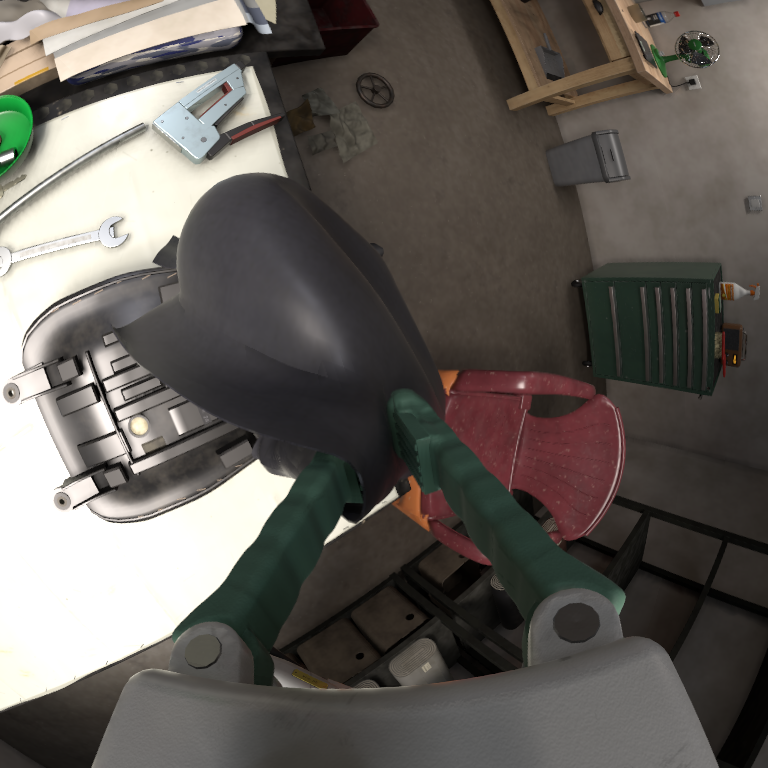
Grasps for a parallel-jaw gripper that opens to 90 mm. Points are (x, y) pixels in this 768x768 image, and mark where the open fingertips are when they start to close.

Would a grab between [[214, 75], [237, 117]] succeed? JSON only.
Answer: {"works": true}

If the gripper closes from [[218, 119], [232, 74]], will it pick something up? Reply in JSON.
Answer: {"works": false, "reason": "too_narrow"}

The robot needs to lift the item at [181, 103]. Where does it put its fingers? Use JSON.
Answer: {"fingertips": [[195, 84], [241, 115]]}

